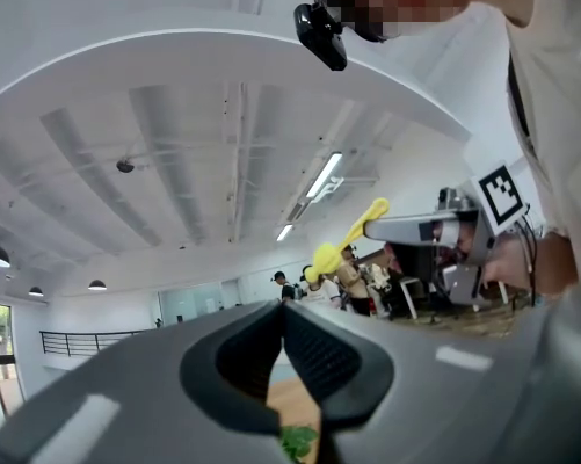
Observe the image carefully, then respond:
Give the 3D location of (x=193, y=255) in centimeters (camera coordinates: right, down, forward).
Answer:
(-317.8, 83.4, 528.1)

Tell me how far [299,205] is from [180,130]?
2.659 meters

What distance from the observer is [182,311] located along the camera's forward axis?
4.766 metres

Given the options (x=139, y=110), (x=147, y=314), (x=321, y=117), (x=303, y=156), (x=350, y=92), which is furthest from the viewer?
(x=147, y=314)

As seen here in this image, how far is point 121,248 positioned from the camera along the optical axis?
4.125m

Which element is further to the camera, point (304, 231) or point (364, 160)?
point (304, 231)

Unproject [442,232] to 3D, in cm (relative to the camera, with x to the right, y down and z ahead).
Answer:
(16.8, 0.4, 16.2)

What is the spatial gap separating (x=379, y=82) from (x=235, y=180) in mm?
2723

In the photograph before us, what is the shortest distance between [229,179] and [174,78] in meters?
2.784

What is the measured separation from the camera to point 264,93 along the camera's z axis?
5.796 feet

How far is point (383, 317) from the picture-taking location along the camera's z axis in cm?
344.2

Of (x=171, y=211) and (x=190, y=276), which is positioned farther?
(x=190, y=276)

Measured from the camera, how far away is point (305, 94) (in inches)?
75.87

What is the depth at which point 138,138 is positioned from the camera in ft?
5.615

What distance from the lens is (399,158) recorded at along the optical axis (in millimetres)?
2999

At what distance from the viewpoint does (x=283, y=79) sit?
0.658 metres

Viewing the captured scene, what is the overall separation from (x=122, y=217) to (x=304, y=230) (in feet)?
17.443

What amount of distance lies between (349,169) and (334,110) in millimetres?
1462

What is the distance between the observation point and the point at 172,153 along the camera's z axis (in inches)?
85.45

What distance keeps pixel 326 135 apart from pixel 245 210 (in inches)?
103.13

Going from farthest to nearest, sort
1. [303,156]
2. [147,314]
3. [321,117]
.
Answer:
[147,314] > [303,156] > [321,117]

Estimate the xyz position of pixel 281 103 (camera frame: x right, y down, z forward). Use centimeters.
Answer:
(-10.6, -170.6, 197.8)

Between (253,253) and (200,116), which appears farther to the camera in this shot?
(253,253)
